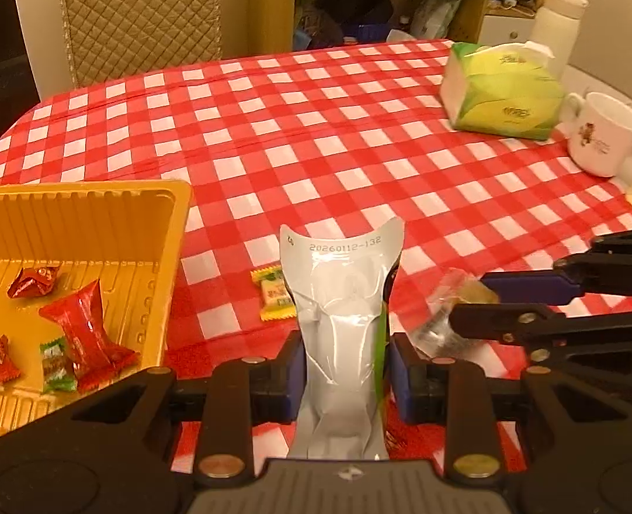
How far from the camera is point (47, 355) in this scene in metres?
0.259

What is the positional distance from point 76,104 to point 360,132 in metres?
0.375

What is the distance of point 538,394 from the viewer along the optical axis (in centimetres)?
8.0

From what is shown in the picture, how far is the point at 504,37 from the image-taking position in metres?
1.134

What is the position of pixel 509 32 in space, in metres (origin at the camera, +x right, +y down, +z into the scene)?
(0.592, -0.696, 1.127)

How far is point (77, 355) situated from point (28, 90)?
245.6 centimetres

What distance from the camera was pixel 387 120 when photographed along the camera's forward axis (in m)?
0.487

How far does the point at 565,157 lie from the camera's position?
1.546 ft

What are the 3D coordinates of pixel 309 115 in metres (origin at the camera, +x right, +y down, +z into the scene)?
(-0.009, -0.162, 0.483)

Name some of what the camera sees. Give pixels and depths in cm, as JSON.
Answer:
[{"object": "white flask", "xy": [556, 17], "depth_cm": 45.9}, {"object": "green tissue pack", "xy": [501, 98], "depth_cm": 44.0}, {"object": "orange tray", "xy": [57, 215], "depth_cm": 30.8}, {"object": "white mug", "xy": [603, 139], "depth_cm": 41.0}]

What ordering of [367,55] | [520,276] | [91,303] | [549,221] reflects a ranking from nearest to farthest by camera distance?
[520,276], [91,303], [549,221], [367,55]

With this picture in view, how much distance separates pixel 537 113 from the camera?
449 mm

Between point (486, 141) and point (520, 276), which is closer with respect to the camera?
point (520, 276)

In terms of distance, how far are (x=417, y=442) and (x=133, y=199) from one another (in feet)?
0.859

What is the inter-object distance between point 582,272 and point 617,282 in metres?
0.019

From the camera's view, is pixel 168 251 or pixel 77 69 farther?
pixel 77 69

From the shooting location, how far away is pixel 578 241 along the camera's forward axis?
1.237 ft

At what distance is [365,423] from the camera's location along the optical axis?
0.431 feet
